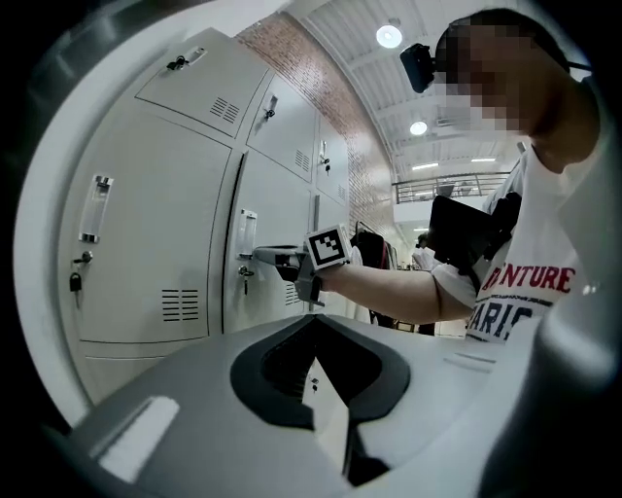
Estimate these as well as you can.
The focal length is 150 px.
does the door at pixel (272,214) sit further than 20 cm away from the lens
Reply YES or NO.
YES
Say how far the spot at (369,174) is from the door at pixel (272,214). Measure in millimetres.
2885 mm
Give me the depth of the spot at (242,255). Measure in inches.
12.1 in
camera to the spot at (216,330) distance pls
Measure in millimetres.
251 mm
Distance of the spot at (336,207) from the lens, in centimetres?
65.5 cm
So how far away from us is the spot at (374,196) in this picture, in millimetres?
2731 mm
